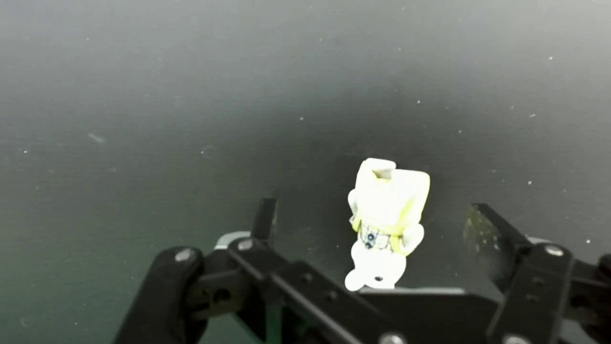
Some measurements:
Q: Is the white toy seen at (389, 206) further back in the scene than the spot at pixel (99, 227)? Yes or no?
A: no
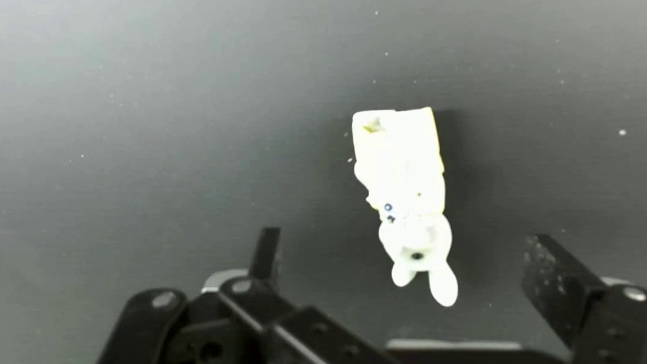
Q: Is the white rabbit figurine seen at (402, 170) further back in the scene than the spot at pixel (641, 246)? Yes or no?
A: no
